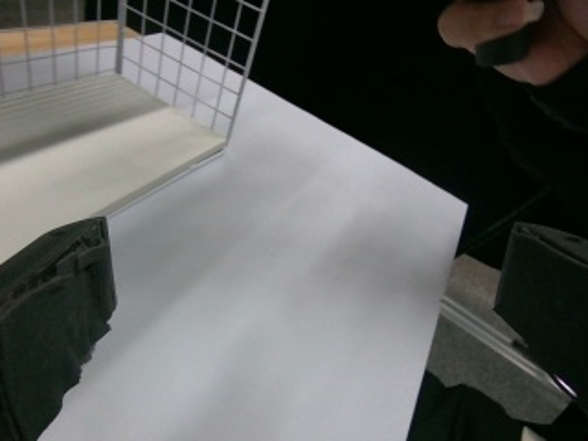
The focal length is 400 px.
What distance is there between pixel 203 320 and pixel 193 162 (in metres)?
0.164

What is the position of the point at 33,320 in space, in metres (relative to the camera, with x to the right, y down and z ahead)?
(-0.040, 0.016, 0.059)

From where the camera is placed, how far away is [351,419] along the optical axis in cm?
24.3

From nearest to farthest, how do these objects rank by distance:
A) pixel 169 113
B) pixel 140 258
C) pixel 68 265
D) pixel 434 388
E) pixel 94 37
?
pixel 68 265, pixel 140 258, pixel 434 388, pixel 169 113, pixel 94 37

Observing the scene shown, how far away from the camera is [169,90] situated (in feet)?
1.460

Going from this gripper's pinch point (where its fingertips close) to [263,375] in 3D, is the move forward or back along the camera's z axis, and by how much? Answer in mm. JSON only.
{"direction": "forward", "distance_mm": 130}

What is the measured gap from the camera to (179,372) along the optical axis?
0.740 ft

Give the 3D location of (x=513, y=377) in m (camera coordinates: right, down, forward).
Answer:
(0.652, 0.469, 1.226)

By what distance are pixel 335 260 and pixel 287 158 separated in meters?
0.147

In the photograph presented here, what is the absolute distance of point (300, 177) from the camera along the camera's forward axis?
42.6 cm

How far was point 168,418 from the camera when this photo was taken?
0.206m

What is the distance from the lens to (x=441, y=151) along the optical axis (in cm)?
91.0

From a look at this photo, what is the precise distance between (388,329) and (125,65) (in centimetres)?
40.4

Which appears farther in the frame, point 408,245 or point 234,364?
point 408,245

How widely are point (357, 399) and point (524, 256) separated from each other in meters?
0.201

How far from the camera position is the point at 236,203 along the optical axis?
0.356 meters

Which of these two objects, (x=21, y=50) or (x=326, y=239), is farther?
(x=21, y=50)

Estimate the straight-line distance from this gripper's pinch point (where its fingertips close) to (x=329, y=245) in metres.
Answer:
0.247

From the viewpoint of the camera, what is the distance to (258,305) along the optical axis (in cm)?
28.1

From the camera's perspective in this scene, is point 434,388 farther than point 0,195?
Yes

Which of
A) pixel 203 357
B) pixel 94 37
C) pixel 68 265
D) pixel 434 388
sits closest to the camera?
pixel 68 265

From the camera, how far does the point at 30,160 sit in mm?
284

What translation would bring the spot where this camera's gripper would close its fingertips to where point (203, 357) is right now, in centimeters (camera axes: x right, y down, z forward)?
(-5.8, 7.5, 12.4)

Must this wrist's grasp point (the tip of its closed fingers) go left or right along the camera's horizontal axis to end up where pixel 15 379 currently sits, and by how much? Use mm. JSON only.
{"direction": "left", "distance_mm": 42}

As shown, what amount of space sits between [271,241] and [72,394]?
0.598 ft

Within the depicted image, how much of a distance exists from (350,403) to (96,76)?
393 millimetres

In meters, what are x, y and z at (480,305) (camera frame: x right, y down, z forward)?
(0.632, 0.291, 1.397)
